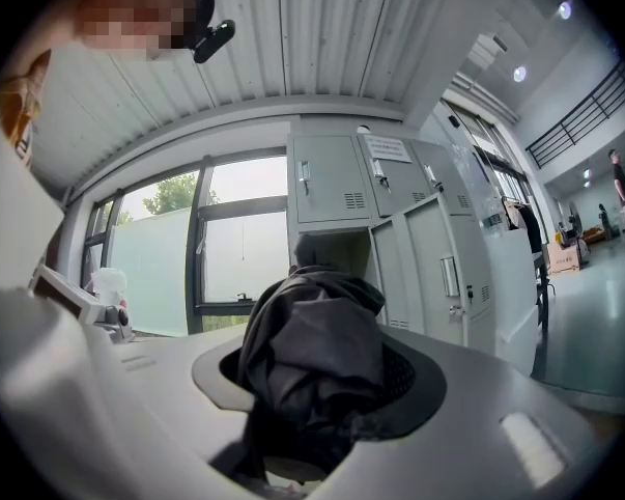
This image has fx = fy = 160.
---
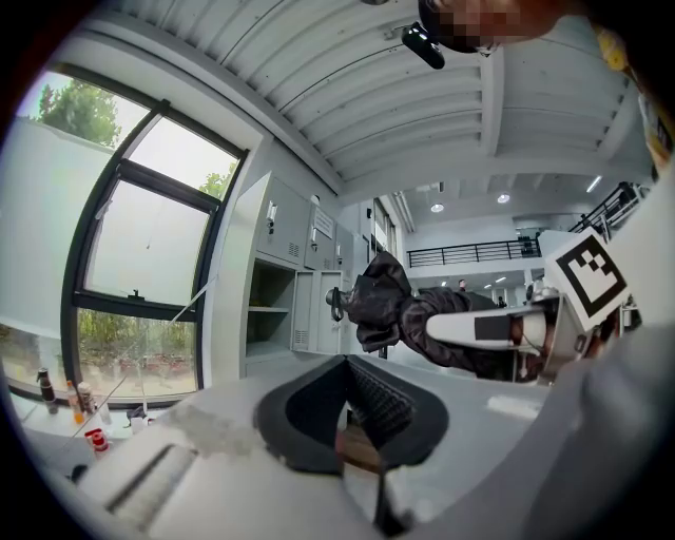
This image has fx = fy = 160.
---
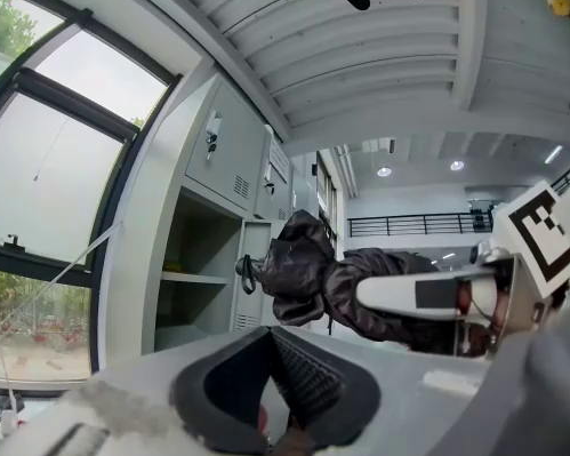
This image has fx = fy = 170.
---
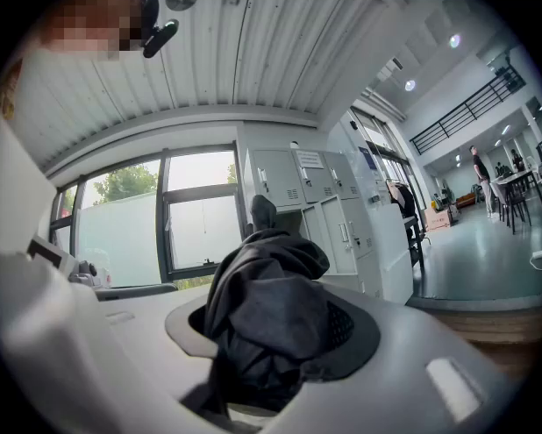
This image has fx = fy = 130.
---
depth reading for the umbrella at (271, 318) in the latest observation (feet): 0.2
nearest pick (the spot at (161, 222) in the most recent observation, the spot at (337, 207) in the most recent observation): spot at (337, 207) in the most recent observation
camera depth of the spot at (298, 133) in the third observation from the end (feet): 4.3
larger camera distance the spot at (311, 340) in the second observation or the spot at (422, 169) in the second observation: spot at (422, 169) in the second observation
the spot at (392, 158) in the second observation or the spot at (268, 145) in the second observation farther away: spot at (392, 158) in the second observation
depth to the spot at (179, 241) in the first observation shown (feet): 4.0
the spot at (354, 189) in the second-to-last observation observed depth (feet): 18.7
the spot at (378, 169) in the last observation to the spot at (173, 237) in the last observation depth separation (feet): 2.1
